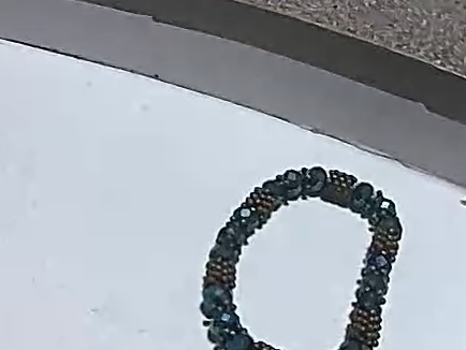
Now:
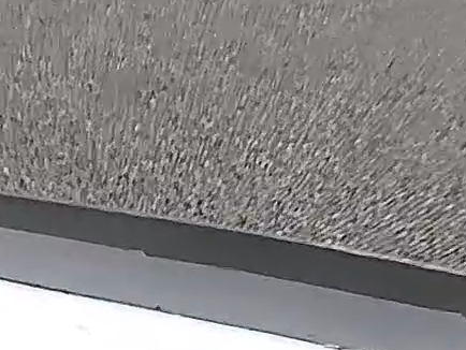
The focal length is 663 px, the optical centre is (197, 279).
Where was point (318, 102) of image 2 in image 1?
out of view
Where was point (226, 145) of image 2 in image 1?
out of view
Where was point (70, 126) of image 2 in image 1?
out of view
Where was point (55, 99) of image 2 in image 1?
out of view
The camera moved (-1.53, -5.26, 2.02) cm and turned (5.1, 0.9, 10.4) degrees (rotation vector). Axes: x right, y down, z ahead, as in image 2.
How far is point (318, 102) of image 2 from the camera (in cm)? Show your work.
Match in image 1: out of view, so can't triangulate
Depth ≈ 26.9 cm
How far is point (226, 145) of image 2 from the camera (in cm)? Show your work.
Match in image 1: out of view, so can't triangulate
Depth ≈ 25.3 cm
